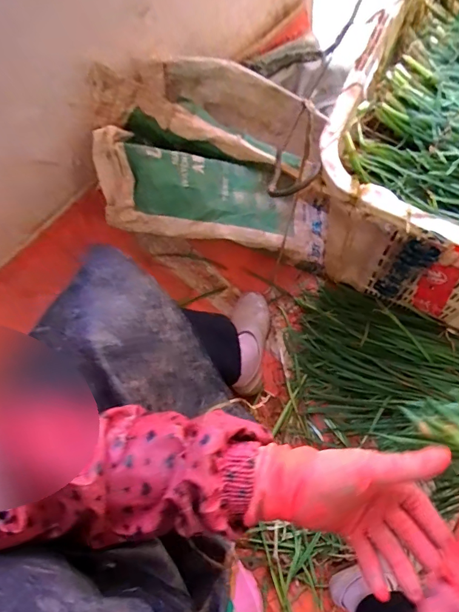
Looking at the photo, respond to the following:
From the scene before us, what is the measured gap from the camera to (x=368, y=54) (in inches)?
24.32

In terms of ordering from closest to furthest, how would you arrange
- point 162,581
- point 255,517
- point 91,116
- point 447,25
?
point 255,517, point 162,581, point 447,25, point 91,116

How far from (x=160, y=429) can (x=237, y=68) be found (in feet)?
2.226

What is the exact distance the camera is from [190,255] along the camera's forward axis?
91.9 centimetres

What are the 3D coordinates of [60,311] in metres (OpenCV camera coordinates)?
(-0.158, 0.019, 0.465)

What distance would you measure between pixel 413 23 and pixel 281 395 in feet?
2.191

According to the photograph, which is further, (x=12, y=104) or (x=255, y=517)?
(x=12, y=104)

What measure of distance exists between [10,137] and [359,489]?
28.56 inches

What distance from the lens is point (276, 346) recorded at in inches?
33.19

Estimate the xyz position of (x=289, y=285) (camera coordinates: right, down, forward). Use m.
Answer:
(0.139, -0.028, 0.870)

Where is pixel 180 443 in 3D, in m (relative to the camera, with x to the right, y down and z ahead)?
(-0.034, 0.110, 0.308)

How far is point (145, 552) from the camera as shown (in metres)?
0.391

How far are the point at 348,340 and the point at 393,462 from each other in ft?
1.798

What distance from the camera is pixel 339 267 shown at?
80.6 cm

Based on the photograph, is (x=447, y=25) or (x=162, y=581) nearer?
(x=162, y=581)

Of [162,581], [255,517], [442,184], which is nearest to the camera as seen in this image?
[255,517]

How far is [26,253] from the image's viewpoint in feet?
2.878

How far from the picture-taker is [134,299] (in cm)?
49.2

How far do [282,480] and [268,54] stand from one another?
0.870m

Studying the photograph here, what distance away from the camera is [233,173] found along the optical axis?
811 millimetres

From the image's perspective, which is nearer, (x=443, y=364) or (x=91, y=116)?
(x=443, y=364)

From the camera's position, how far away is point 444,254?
559mm

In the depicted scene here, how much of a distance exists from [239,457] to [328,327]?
549mm
